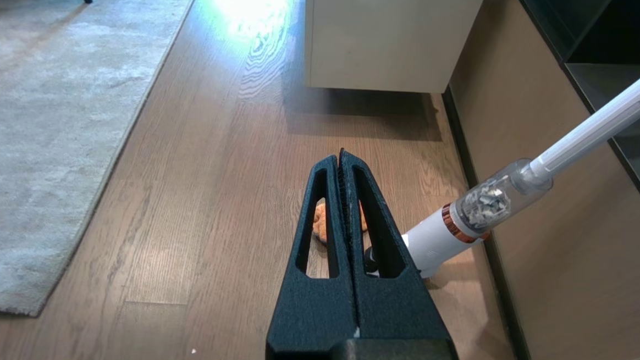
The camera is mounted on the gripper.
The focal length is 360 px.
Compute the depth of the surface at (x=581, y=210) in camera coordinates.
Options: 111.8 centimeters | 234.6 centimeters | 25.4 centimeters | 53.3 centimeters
53.3 centimeters
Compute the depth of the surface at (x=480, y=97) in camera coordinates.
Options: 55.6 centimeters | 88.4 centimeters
88.4 centimeters
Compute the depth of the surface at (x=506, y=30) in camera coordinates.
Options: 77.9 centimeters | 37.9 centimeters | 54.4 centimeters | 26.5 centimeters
77.9 centimeters
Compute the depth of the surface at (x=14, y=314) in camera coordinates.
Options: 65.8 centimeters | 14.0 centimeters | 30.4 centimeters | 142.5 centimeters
65.8 centimeters
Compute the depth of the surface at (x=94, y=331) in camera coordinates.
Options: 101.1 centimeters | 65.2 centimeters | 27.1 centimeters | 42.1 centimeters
65.2 centimeters
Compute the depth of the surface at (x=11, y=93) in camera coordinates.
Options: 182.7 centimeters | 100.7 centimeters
100.7 centimeters
